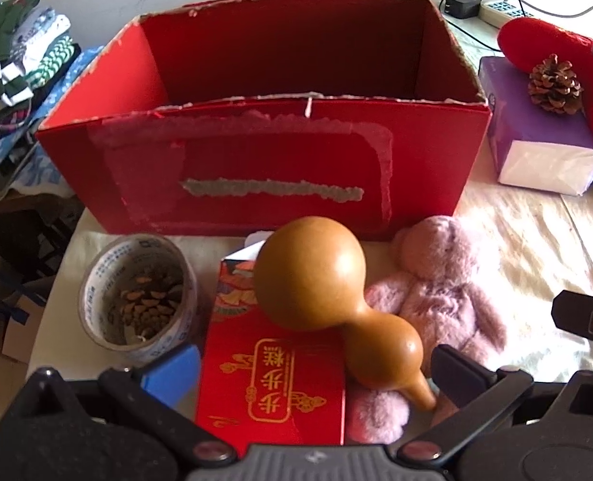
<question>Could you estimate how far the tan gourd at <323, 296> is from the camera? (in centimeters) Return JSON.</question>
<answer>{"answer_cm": 15.2}</answer>
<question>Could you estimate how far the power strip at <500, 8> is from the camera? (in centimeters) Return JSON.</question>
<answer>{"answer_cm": 45.7}</answer>
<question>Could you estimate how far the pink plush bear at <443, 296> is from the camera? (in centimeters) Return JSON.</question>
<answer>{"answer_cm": 18.9}</answer>
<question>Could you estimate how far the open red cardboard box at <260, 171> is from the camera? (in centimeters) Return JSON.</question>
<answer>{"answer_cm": 21.1}</answer>
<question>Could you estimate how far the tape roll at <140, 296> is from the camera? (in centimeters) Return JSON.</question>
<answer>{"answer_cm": 20.4}</answer>
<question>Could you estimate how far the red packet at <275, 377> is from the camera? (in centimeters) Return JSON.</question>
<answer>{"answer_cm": 17.7}</answer>
